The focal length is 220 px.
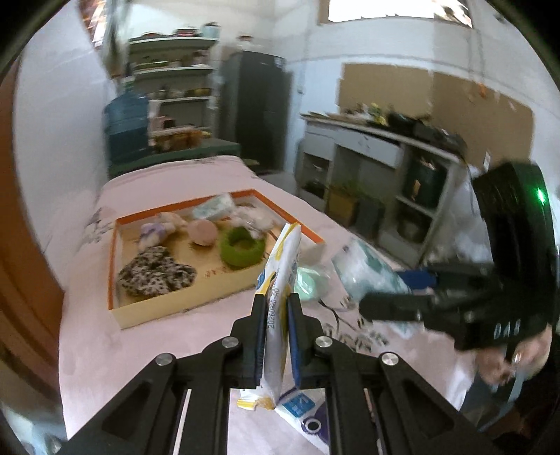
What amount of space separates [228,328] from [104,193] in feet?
2.150

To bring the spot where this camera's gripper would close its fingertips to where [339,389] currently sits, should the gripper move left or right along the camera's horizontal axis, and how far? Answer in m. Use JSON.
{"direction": "right", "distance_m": 0.019}

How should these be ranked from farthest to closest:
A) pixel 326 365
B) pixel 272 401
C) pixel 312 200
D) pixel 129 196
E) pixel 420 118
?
pixel 312 200
pixel 420 118
pixel 129 196
pixel 272 401
pixel 326 365

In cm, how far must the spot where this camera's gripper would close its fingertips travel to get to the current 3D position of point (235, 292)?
13.9

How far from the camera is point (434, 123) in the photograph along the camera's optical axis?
1071mm

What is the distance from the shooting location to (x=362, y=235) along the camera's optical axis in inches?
57.05

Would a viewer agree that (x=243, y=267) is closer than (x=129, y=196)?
Yes

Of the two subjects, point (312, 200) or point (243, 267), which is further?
point (312, 200)

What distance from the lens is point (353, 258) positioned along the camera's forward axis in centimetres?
13.3

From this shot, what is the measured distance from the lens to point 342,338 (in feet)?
0.701

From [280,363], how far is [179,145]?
50.68 inches

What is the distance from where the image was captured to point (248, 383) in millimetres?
66

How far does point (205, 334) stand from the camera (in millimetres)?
205

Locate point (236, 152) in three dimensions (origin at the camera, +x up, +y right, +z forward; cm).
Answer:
(58.7, -26.1, 126.6)

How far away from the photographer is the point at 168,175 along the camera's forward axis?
2.019ft

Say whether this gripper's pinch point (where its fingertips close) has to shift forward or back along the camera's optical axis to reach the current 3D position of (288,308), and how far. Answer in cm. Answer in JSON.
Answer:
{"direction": "back", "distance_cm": 2.5}

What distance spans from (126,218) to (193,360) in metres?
0.371

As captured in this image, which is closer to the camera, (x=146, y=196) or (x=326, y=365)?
(x=326, y=365)

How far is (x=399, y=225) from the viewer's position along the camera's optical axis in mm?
1274

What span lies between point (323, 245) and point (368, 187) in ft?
4.835

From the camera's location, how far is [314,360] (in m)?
0.073

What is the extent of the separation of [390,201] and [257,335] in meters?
1.370

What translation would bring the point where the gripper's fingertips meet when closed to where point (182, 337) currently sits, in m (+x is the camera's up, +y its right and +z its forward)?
(-0.064, -0.100, 0.066)

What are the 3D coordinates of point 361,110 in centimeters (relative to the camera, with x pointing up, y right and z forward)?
(119.3, 74.6, 154.3)

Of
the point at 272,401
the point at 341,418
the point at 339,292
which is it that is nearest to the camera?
the point at 341,418

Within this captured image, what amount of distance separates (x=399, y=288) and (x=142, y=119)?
1.328m

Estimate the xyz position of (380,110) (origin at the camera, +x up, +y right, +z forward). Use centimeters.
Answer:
(112.1, 85.9, 139.5)
